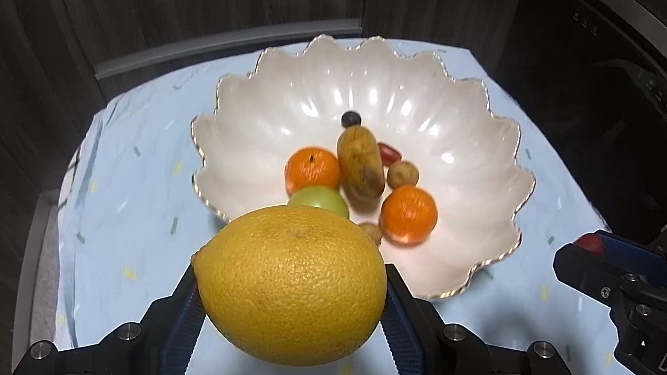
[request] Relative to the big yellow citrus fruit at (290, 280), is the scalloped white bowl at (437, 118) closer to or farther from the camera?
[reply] farther
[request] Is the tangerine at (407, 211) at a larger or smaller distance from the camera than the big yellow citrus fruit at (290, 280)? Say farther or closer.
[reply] farther
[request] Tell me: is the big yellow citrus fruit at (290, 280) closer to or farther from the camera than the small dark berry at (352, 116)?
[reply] closer
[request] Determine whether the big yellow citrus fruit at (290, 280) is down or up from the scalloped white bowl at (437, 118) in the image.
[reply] down
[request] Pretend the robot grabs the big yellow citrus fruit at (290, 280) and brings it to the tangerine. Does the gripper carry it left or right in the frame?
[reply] right
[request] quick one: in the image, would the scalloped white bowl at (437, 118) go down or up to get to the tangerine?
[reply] down
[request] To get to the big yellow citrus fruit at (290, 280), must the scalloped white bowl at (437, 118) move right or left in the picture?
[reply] left
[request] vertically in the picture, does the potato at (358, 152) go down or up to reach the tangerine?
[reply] down
